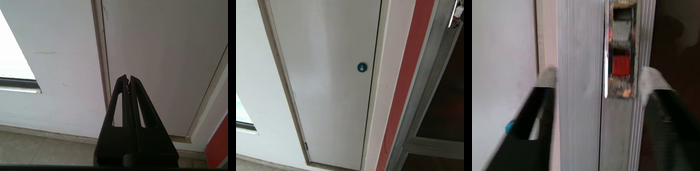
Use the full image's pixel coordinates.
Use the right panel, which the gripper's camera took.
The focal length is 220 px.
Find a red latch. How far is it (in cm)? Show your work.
Location: (621, 64)
Opposite edges: (621, 55), (621, 76)
Size in pixels = 76 - 55 = 21 px
Physical size: about 1.4 cm
Depth = focal length * physical size / size in pixels = 220 * 1.4 / 21 = 14.7 cm
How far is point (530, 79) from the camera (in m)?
0.437
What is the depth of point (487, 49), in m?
0.444
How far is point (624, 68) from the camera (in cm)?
13.7
